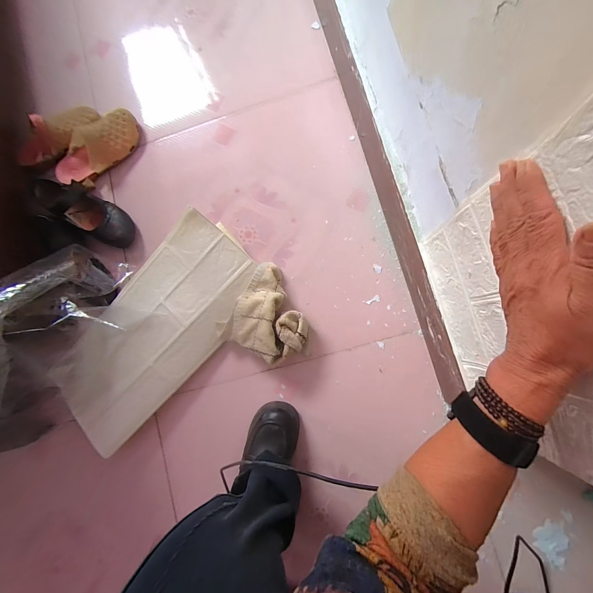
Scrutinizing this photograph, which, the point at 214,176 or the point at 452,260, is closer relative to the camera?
the point at 452,260

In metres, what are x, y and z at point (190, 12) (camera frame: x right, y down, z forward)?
(-0.265, -0.709, 0.706)

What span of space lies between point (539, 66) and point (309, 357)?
0.51 m

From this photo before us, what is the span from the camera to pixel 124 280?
2.141 ft

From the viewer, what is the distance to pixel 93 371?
0.58m

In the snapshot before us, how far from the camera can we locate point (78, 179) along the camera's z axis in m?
0.68

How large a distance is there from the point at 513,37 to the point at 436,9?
11.4 cm

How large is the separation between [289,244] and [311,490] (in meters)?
0.51

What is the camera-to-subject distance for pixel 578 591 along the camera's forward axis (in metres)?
0.49

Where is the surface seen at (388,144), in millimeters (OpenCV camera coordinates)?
(157, -259, 482)

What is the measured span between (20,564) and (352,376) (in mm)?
835

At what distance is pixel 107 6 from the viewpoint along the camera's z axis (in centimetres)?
76.2

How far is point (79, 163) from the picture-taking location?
697 mm

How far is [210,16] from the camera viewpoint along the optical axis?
706 millimetres

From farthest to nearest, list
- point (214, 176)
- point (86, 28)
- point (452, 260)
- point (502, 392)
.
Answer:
point (86, 28), point (214, 176), point (452, 260), point (502, 392)

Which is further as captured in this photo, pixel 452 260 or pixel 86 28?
pixel 86 28

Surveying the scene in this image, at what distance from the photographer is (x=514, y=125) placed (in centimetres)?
23.2

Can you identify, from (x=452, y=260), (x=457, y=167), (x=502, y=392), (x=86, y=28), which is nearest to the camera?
(x=502, y=392)

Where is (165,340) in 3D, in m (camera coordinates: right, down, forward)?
(-0.269, 0.091, 0.581)

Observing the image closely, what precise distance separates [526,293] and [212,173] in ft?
2.13

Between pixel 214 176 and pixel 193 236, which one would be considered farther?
pixel 214 176

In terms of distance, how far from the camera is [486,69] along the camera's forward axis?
9.64 inches

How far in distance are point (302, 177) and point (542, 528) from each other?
823mm
